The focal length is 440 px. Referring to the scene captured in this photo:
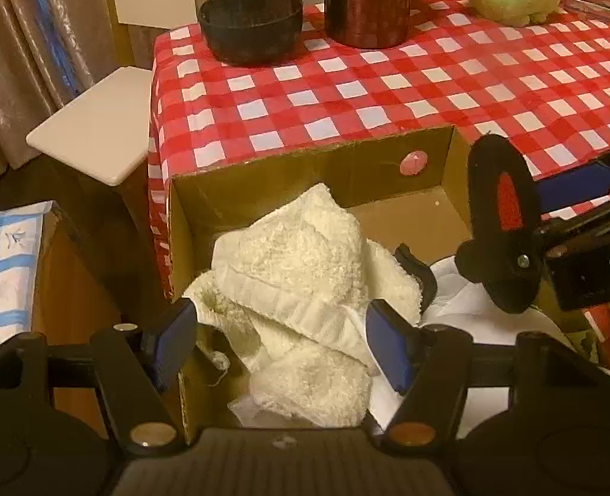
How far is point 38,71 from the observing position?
1269 mm

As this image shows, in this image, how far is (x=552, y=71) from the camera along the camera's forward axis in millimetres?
465

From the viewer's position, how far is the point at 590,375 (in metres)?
0.07

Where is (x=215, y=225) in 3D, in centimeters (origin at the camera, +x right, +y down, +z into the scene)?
(-6.8, -1.6, 32.9)

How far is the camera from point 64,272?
791mm

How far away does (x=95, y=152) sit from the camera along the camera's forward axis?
0.93 meters

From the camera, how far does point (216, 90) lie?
459mm

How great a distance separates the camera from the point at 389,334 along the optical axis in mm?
116

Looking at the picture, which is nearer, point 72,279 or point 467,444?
point 467,444

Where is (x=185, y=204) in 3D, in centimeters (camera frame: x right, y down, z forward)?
(-8.4, -3.0, 30.4)

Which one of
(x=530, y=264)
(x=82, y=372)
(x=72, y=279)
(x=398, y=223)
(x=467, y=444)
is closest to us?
(x=467, y=444)

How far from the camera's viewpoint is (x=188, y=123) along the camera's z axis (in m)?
0.42

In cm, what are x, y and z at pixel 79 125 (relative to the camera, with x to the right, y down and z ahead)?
(-57.9, -30.4, 99.6)

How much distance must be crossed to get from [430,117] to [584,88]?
0.23m

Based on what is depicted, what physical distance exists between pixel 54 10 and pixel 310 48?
1165 mm

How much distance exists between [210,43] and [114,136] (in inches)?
23.33

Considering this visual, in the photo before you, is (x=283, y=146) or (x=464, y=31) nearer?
(x=283, y=146)

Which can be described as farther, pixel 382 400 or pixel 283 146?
pixel 283 146

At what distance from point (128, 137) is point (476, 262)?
0.94 m

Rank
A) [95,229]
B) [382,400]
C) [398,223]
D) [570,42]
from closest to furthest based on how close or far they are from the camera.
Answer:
[382,400] → [398,223] → [570,42] → [95,229]

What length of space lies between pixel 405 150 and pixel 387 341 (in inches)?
9.07

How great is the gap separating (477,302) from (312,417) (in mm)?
127

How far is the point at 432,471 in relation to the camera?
0.06 meters
